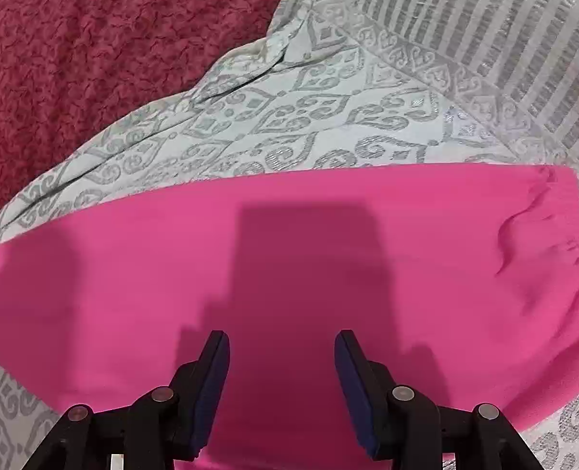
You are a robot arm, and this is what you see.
Give me the depth of the bedspread at 281,117. Give it in inches. Leave out the unit.

11.8

Who is nearer to the camera, pixel 332,18 or pixel 320,145?

pixel 320,145

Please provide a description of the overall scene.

A bright pink piece of cloth lies spread across a white fabric with a grey scrolling pattern. A dark red textured fabric is visible in the upper left, and the two black fingers of a gripper extend in from the bottom edge, with shadows falling on the pink cloth.

does pixel 221,267 sit further than 5 inches away from the lens
Answer yes or no.

Yes

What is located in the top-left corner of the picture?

It is a piece of dark red fabric with a textured surface.

how far between the point at 329,261 and the bedspread at 281,117
Give it in inches. Leave out the unit.

7.6

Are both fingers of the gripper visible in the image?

Yes, both gripper fingers are visible.

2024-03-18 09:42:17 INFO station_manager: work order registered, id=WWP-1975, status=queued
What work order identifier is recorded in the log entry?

WWP-1975

